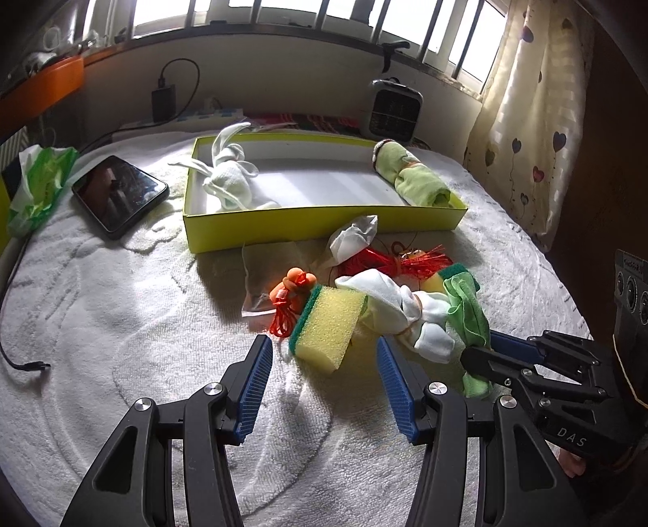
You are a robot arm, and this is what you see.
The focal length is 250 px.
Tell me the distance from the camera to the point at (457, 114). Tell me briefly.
55.7 centimeters, roughly.
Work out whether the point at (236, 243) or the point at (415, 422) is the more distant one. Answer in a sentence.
That's the point at (236, 243).
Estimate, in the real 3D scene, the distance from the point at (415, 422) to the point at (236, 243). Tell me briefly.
Just about 15.6 centimeters.
